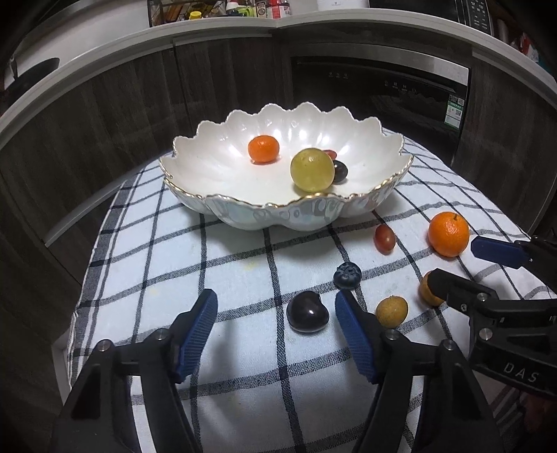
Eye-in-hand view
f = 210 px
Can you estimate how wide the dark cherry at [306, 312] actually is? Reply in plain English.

A gripper closing on the dark cherry at [306, 312] needs an opening of about 0.024 m.

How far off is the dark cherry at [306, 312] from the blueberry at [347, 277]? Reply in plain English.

A string stretched from the blueberry at [347, 277] to the dark cherry at [306, 312] would measure 0.044 m.

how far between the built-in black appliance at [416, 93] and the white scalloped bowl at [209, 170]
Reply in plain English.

The Euclidean distance from the built-in black appliance at [416, 93] to the white scalloped bowl at [209, 170] measures 0.540 m.

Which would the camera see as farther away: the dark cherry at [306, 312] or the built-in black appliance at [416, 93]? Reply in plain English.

Of the dark cherry at [306, 312] and the built-in black appliance at [416, 93], the more remote from the camera is the built-in black appliance.

